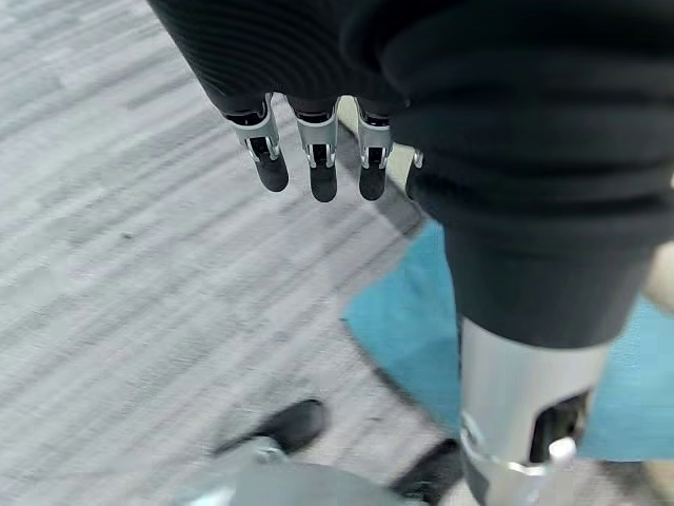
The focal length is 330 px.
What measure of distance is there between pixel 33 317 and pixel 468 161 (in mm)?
783

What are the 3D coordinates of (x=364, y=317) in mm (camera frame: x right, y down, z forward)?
(34, 77, 552)

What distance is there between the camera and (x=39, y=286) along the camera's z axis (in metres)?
0.60

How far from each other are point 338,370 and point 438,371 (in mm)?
195

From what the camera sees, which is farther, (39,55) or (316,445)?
(39,55)

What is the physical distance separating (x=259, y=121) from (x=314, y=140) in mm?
36

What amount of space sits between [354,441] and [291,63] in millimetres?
570

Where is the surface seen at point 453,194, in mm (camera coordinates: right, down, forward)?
(21, -15, 62)

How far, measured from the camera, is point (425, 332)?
44.5 centimetres

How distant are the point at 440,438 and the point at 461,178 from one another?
57.7cm

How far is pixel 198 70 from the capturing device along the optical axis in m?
0.09

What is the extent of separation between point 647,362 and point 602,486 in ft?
1.33

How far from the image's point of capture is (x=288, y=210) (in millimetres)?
675

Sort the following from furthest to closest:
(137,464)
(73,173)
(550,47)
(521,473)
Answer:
(73,173), (137,464), (521,473), (550,47)

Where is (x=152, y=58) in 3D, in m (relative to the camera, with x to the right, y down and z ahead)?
(-0.463, -0.514, 0.795)

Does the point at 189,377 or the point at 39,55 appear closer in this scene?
the point at 189,377

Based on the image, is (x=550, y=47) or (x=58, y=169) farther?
(x=58, y=169)

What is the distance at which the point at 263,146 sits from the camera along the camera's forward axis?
0.16 metres

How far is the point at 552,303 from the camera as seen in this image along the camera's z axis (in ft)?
0.20

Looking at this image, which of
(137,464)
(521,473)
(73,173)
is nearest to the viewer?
(521,473)

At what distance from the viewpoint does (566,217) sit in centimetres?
5.3

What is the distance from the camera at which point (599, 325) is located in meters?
0.06

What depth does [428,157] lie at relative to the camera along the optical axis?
6.5cm
